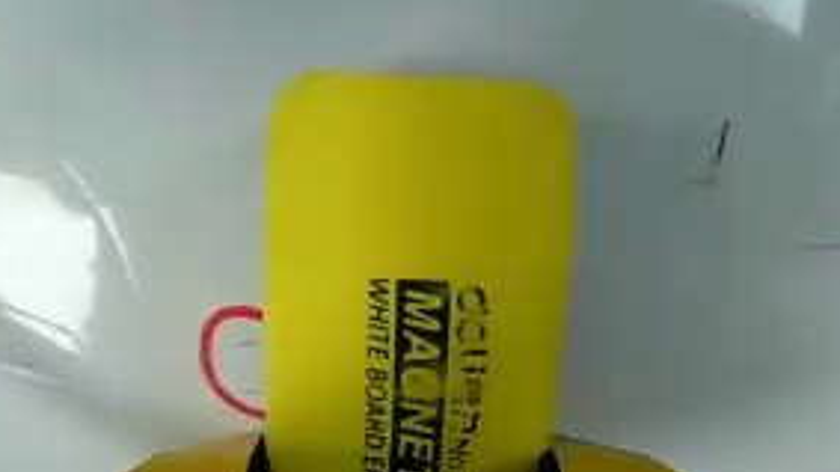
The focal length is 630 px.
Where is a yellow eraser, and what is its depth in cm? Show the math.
Pixel: (420, 250)
Edge pixels: (266, 360), (557, 368)
Apparent size = sqrt((557 - 266)**2 + (368 - 360)**2) = 291 px
Physical size ~ 4.7 cm
Depth = focal length * physical size / apparent size = 630 * 4.7 / 291 = 10.2 cm
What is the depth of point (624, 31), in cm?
13.9
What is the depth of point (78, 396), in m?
0.12
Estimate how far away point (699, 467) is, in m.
0.14
